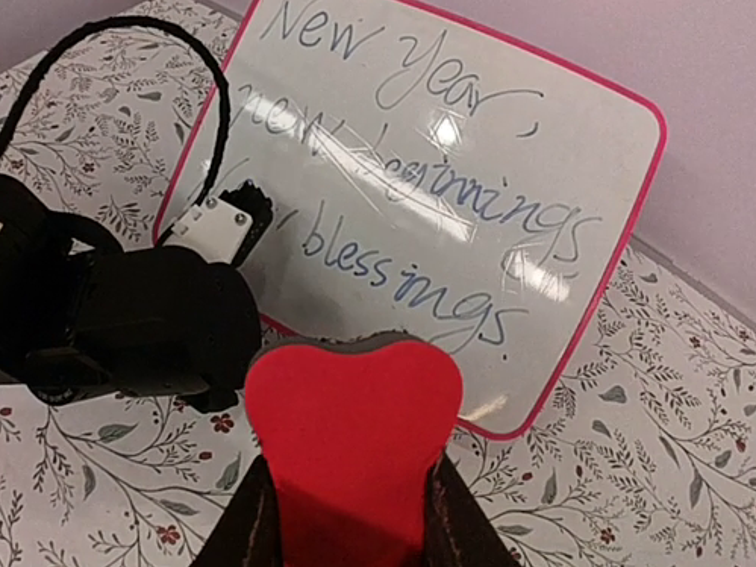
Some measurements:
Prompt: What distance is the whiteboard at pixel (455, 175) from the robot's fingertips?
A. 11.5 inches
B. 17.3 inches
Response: A

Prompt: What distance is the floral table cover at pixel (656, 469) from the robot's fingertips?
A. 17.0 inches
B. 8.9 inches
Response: A

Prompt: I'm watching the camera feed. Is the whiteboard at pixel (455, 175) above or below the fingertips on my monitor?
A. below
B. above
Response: B

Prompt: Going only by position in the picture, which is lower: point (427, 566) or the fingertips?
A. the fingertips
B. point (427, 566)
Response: B

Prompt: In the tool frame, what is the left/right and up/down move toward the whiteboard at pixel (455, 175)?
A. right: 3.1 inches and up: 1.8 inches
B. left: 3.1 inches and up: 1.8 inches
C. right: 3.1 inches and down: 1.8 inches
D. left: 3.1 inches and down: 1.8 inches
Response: C

